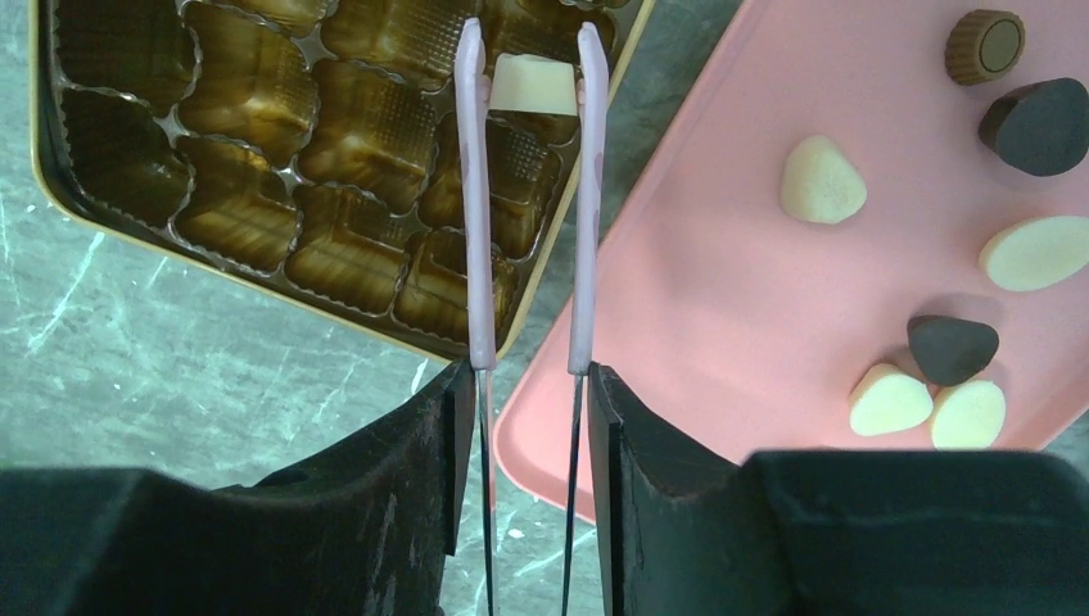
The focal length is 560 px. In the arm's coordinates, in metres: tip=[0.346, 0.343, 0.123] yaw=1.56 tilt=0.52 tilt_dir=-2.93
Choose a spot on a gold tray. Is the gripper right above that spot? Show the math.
Gold tray: pixel (243, 127)
Going straight down, the gripper lands at: (573, 260)
Offset right in the image ~ -0.125 m
Offset up in the image ~ 0.059 m
Image right, in the arm's axes = (cos(yaw), sin(yaw)) = (cos(1.56), sin(1.56)) = (0.011, 1.000)
Image up, in the arm's axes = (-sin(yaw), cos(yaw)) = (-1.000, 0.011)
Move = offset right * image right + offset up * image up = -0.125 * (0.011, 1.000) + 0.059 * (-1.000, 0.011) = (-0.060, -0.124) m
Goal = tip + move = (0.346, 0.343) + (-0.060, -0.124) = (0.286, 0.219) m
Length of the move = sqrt((-0.060)**2 + (-0.124)**2) = 0.138 m
Lined up (within 0.02 m)? 0.138 >= 0.02, so no
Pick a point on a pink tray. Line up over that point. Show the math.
Pink tray: pixel (758, 304)
Going straight down, the gripper lands at: (573, 260)
Offset right in the image ~ 0.083 m
Offset up in the image ~ -0.018 m
Image right, in the arm's axes = (cos(yaw), sin(yaw)) = (cos(1.56), sin(1.56)) = (0.011, 1.000)
Image up, in the arm's axes = (-sin(yaw), cos(yaw)) = (-1.000, 0.011)
Move = offset right * image right + offset up * image up = 0.083 * (0.011, 1.000) + (-0.018) * (-1.000, 0.011) = (0.019, 0.083) m
Goal = tip + move = (0.346, 0.343) + (0.019, 0.083) = (0.365, 0.426) m
Length of the move = sqrt(0.019**2 + 0.083**2) = 0.085 m
Lined up already (within 0.02 m)? 0.085 >= 0.02, so no
